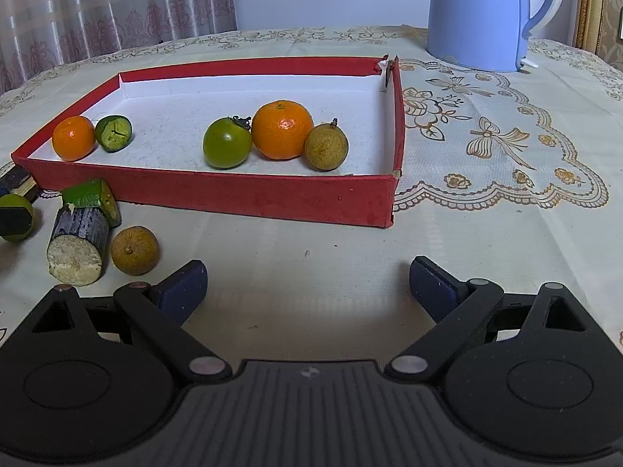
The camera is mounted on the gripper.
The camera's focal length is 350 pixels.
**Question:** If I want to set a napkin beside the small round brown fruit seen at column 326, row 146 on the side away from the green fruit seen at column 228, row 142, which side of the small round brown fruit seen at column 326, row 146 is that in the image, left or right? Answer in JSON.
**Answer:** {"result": "right"}

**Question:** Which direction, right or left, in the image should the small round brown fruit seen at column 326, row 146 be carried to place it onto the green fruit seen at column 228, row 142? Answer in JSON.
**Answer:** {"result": "left"}

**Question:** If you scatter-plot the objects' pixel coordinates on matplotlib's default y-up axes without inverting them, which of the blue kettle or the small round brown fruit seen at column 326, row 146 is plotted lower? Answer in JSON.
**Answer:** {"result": "the blue kettle"}

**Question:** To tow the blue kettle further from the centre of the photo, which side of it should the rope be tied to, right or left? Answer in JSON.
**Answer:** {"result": "right"}

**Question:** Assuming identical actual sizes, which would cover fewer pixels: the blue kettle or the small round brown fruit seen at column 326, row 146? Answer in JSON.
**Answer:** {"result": "the blue kettle"}

